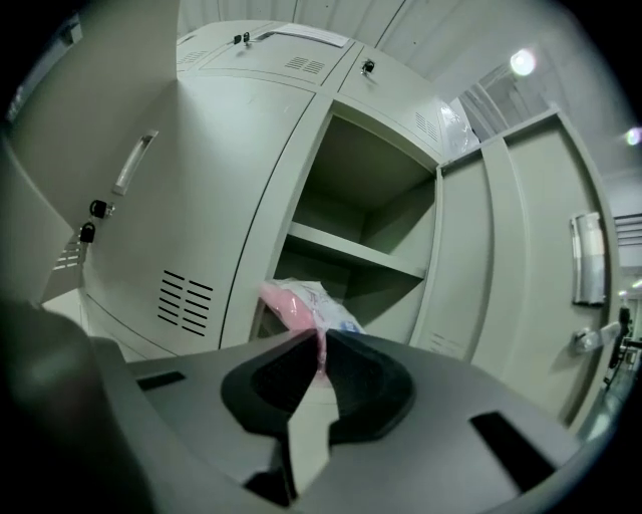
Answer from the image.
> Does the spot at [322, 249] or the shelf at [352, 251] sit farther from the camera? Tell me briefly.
the spot at [322, 249]
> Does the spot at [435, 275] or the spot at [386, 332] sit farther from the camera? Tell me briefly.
the spot at [386, 332]
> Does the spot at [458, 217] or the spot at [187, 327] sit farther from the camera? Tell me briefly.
the spot at [458, 217]
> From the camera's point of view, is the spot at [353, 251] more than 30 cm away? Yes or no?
No.
